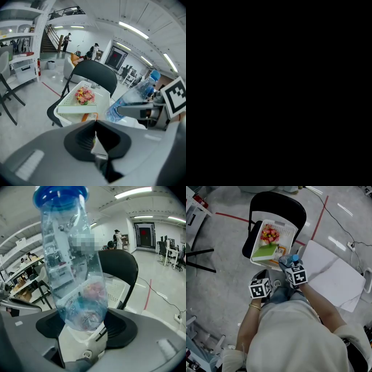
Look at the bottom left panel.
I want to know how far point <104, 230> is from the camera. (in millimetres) 3434
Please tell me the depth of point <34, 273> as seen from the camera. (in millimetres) 970
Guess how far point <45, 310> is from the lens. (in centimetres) 88
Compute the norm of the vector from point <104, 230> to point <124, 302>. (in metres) 4.95
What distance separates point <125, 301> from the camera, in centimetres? 31
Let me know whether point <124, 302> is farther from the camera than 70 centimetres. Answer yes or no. No
